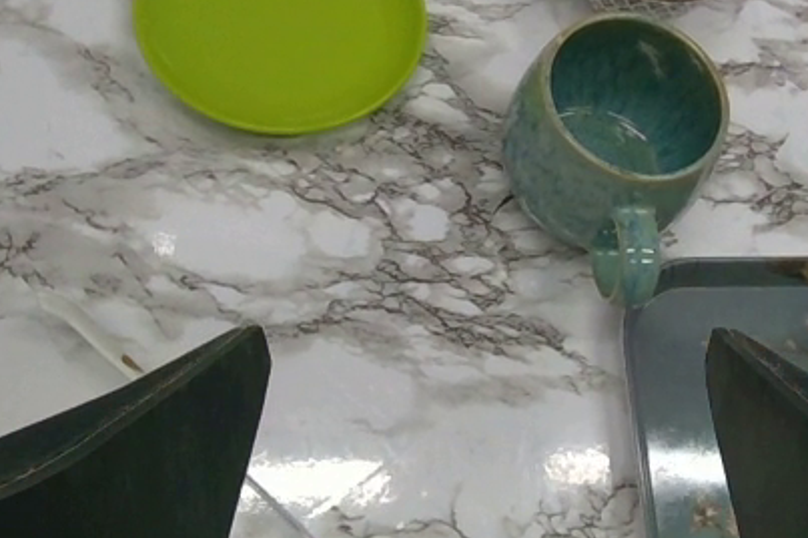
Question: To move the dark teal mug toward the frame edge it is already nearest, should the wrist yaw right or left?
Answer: left

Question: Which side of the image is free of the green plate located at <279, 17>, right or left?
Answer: right

